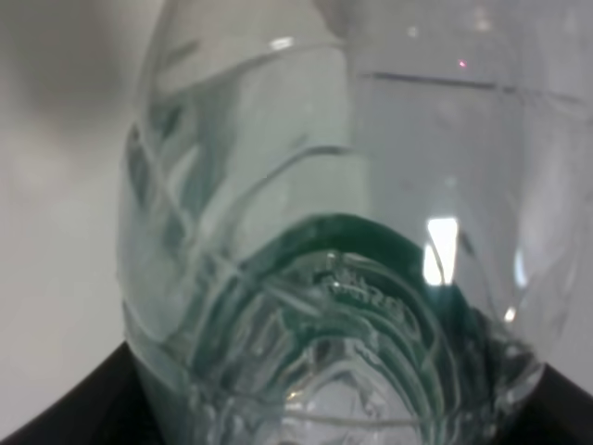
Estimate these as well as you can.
- Of the spot at 253,133 and the spot at 67,69, which lies nearer to the camera?
- When the spot at 253,133 and the spot at 67,69 are compared by distance to the camera, the closer is the spot at 67,69.
- Of the spot at 75,47 and the spot at 238,80, which lies nearer to the camera?
- When the spot at 75,47 and the spot at 238,80 are compared by distance to the camera, the closer is the spot at 75,47.
- From where this photo was taken, how far away is the spot at 31,264?
- The camera is separated from the spot at 31,264 by 22.0 cm.
- From where this photo was taken, how far away is the spot at 51,163?
- The camera sees the spot at 51,163 at a depth of 21.4 cm.
- distance from camera to the spot at 8,398?
- Looking through the camera, the spot at 8,398 is about 22.6 cm away.
